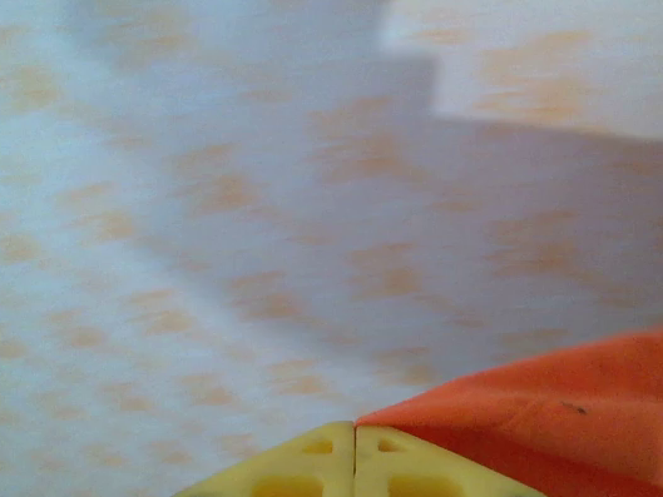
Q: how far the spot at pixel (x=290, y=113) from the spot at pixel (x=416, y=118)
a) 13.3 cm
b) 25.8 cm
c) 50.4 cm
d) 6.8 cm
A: d
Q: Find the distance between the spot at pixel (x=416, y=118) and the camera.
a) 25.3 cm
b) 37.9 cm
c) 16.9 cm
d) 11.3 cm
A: a
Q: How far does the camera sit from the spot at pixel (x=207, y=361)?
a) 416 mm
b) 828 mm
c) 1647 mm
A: a
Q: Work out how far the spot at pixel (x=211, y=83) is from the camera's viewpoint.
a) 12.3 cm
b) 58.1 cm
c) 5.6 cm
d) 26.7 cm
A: d
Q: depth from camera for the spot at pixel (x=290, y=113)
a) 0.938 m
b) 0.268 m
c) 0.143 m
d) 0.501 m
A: b
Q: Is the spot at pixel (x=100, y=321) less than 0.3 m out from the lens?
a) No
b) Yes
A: a
